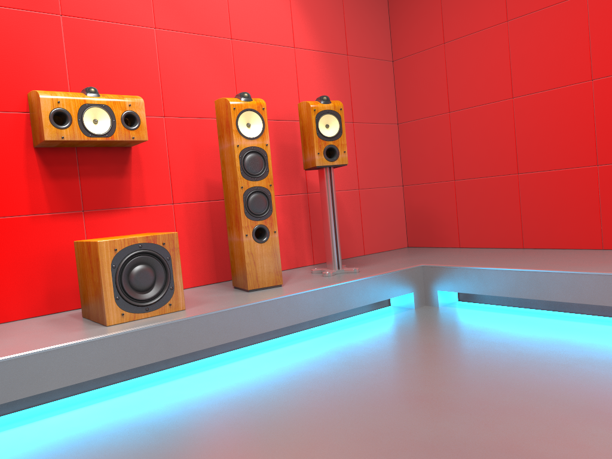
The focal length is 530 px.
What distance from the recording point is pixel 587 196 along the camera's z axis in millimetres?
3192

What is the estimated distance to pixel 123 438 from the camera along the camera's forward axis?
1.68 m

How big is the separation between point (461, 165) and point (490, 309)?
49.7 inches

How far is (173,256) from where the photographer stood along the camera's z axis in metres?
2.40

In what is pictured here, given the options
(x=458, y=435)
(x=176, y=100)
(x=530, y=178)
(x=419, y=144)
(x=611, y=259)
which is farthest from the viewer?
(x=419, y=144)

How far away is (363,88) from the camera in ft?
13.2

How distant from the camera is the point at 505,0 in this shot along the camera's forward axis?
11.4ft

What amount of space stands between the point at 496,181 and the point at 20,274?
2954 millimetres

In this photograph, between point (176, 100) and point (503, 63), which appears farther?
point (503, 63)

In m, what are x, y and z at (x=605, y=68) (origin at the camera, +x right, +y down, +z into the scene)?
(1.72, -0.92, 3.04)

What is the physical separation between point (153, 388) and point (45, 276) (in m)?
0.93

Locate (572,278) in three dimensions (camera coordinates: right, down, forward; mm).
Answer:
(1263, 231, 2515)

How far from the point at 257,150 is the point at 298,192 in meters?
0.88

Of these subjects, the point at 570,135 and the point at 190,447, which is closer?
the point at 190,447

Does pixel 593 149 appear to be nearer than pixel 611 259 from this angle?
No

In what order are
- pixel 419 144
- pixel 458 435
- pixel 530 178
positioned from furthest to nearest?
pixel 419 144, pixel 530 178, pixel 458 435

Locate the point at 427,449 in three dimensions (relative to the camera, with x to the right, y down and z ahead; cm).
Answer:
(33, 59, 143)

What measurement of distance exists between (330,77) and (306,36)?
33cm

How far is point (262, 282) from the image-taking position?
110 inches

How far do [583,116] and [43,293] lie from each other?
3.16 metres

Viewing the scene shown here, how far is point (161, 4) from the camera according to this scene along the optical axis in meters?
3.03

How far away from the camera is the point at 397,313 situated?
3084 millimetres

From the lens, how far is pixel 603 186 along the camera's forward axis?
311 cm
